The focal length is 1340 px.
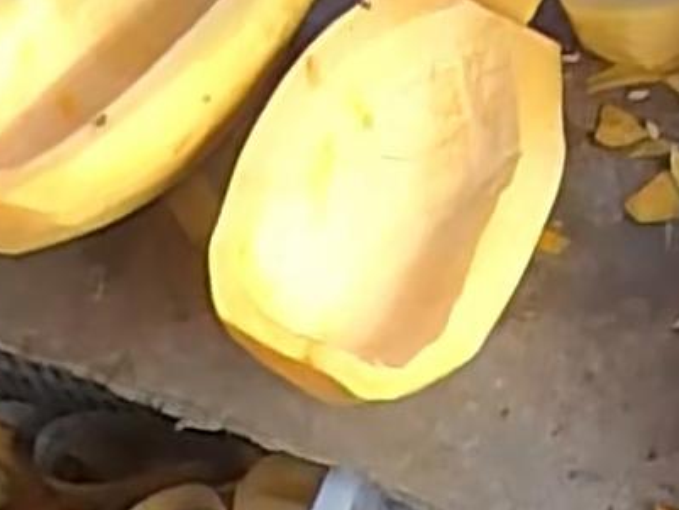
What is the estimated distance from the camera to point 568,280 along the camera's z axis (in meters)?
0.653

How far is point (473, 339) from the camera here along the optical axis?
1.956 ft

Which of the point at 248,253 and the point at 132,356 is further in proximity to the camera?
the point at 132,356

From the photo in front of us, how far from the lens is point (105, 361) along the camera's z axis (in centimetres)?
66.4

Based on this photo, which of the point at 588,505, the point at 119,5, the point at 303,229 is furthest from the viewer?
the point at 119,5

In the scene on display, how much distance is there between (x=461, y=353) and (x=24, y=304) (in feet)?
0.768

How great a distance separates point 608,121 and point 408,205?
0.408 ft

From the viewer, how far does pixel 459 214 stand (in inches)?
25.63

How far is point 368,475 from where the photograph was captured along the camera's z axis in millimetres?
606

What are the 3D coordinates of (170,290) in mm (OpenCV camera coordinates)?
(-82, 17, 672)

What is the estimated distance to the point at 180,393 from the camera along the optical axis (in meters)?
0.646

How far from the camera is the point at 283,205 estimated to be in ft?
2.095

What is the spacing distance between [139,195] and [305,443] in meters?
0.146

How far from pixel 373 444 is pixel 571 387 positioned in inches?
3.69

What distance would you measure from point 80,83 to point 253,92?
122 millimetres

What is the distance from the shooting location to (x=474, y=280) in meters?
0.613

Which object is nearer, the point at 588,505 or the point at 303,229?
the point at 588,505

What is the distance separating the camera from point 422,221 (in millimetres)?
652

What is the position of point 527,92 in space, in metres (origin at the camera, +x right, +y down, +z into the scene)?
(0.096, -0.084, 0.683)

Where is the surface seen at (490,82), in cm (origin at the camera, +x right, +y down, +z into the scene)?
(7.8, -9.0, 69.0)

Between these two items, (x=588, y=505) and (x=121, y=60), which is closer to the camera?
(x=588, y=505)

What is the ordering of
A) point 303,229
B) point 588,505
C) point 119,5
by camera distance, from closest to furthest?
point 588,505 < point 303,229 < point 119,5

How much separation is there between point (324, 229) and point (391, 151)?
60 millimetres
